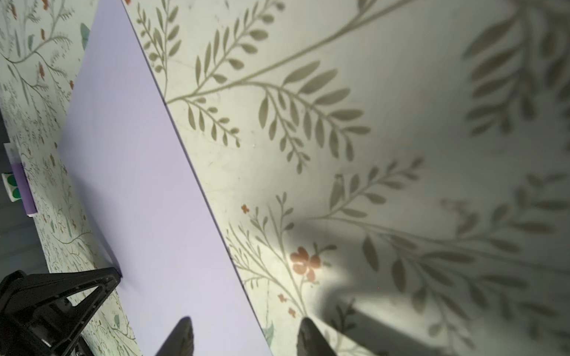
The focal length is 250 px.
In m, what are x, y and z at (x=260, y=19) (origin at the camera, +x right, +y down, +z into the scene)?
(-0.008, -0.047, 0.081)

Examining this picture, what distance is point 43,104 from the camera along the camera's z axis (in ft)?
0.74

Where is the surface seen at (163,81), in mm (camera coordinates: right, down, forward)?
(-58, -43, 113)

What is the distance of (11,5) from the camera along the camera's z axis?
0.21m

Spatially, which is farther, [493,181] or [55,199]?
[55,199]

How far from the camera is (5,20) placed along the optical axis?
23.4 cm

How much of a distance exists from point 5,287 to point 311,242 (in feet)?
0.94

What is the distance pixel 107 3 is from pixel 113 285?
0.675 feet

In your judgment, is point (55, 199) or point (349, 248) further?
point (55, 199)

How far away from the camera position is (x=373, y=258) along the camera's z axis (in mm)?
80

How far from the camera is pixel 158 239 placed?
0.15 meters

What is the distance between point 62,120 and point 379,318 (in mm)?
280

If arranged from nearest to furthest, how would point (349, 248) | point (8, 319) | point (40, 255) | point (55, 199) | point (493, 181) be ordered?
point (493, 181) → point (349, 248) → point (8, 319) → point (55, 199) → point (40, 255)

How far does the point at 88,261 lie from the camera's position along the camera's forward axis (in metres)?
0.26

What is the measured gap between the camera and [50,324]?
17.9 cm

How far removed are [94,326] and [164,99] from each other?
40.0 centimetres

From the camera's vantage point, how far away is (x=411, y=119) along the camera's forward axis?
0.07m

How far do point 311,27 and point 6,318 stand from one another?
0.893 ft

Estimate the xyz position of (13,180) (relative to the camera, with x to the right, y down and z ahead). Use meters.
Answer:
(-0.471, 0.003, 0.365)

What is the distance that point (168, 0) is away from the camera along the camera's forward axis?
0.10 metres

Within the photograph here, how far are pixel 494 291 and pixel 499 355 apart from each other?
0.02m

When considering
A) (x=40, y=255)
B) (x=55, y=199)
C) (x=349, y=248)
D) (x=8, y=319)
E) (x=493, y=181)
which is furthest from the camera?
(x=40, y=255)

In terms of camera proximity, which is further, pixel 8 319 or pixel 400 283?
pixel 8 319
